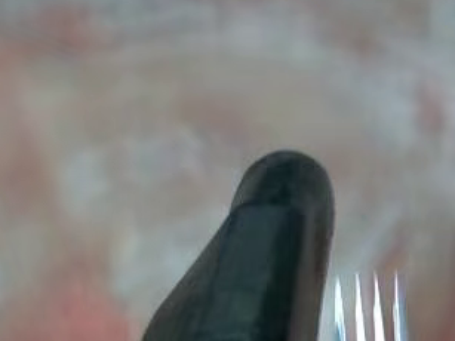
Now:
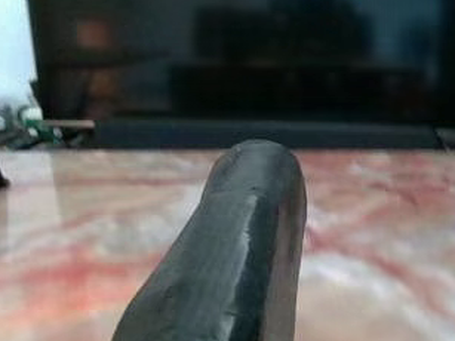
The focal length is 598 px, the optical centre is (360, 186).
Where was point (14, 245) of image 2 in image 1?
out of view
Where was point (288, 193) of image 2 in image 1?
on the gripper
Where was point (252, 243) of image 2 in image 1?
on the gripper
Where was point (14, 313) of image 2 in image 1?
out of view
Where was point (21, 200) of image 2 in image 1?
out of view
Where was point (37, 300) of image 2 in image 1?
out of view
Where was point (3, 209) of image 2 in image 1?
out of view
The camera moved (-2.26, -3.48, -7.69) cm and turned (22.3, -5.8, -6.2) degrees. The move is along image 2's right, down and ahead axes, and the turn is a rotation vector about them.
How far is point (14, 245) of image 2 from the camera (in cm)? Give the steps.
Match in image 1: out of view, so can't triangulate
Depth by eye ≈ 52.8 cm
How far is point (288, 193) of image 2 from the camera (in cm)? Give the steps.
Match in image 1: it moves with the camera, so can't triangulate
Depth by eye ≈ 8.5 cm
